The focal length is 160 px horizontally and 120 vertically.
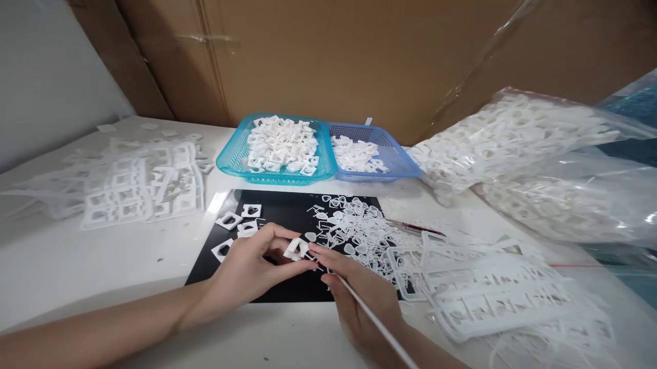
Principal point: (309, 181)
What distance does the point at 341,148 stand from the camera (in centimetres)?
41.6

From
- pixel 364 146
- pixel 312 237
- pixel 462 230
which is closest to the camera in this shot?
pixel 312 237

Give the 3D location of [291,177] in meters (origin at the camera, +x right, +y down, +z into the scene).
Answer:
(-0.032, -0.009, 0.287)

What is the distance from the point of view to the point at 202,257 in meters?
0.220

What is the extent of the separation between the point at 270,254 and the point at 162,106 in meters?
0.574

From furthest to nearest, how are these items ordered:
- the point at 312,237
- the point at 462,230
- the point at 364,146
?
the point at 364,146, the point at 462,230, the point at 312,237

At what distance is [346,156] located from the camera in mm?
391

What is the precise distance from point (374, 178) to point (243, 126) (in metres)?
0.345

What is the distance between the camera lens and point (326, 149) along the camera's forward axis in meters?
0.352

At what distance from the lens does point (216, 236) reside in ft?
0.800

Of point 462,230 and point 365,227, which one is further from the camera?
point 462,230

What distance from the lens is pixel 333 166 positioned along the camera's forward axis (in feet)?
1.009

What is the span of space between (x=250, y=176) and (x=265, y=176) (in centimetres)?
2.6

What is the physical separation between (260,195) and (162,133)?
34.5 cm

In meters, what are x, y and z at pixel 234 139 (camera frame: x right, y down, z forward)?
(-0.151, -0.112, 0.324)

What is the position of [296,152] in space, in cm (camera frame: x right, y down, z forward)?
(-2.9, -8.8, 36.0)

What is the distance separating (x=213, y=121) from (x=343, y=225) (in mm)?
523

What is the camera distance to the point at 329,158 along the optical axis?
32.9 centimetres

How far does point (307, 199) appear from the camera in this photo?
1.033ft

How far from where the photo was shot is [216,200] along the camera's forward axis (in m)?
0.288

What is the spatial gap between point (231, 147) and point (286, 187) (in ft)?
0.483

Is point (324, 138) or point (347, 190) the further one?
point (324, 138)
